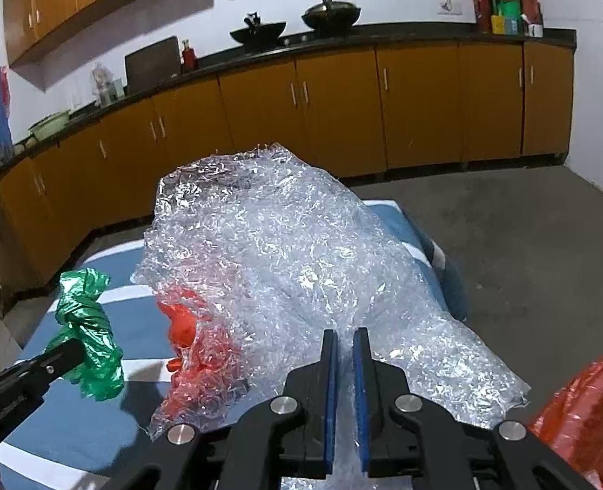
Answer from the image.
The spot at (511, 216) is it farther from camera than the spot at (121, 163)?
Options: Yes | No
No
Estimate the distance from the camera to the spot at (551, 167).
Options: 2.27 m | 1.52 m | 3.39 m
1.52 m
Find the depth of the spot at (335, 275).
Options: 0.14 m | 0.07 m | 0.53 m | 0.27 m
0.14 m
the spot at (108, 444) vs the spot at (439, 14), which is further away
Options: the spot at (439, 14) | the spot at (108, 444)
the spot at (439, 14)
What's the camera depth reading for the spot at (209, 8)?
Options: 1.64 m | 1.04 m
1.64 m
